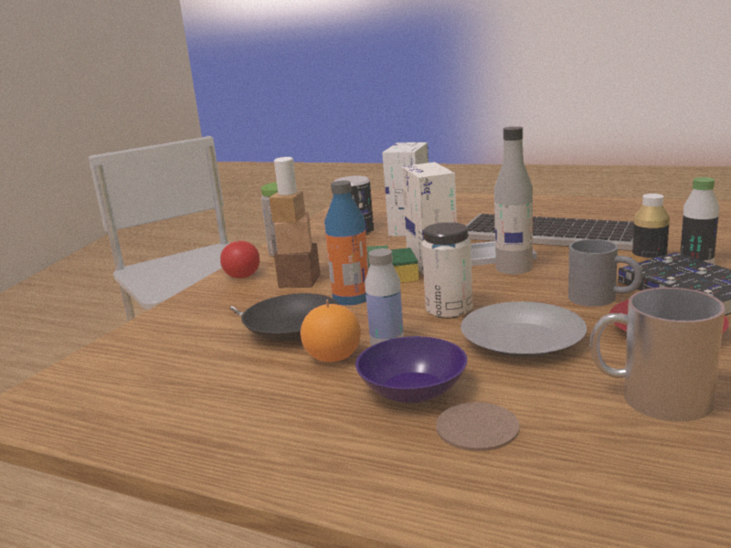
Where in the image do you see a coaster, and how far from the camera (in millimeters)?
(477, 426), 718 millimeters

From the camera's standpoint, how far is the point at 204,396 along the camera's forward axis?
83.3 centimetres

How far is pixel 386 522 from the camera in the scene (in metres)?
0.600

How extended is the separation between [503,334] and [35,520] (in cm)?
155.4

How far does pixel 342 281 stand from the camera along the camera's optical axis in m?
1.050

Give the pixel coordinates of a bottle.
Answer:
[383, 298]

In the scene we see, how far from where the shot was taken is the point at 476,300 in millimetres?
1038

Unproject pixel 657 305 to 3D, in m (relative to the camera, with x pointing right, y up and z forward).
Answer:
(0.317, -0.034, 0.754)

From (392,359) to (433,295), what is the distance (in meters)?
0.164

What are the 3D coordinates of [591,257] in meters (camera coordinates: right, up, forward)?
(0.312, 0.023, 0.960)

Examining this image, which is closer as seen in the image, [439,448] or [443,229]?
[439,448]

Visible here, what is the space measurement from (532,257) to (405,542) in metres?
0.658

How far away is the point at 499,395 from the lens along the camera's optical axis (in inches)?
30.70

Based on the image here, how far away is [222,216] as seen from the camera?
2518 millimetres

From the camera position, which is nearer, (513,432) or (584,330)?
(513,432)

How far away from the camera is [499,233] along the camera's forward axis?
44.04 inches

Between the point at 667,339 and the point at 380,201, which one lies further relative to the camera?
the point at 380,201

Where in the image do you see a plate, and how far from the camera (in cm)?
[524,328], 92.8 cm

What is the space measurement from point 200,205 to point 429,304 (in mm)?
1659

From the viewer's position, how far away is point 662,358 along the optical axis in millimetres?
688
